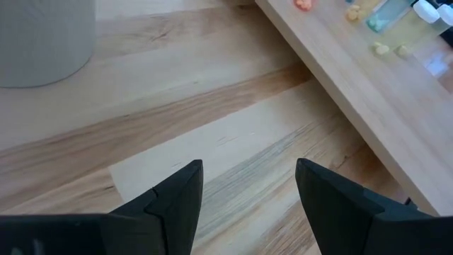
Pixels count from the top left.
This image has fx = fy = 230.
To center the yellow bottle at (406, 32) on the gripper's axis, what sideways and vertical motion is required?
20.7 centimeters right; 7.3 centimeters up
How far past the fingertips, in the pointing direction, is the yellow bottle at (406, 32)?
20.6 centimeters
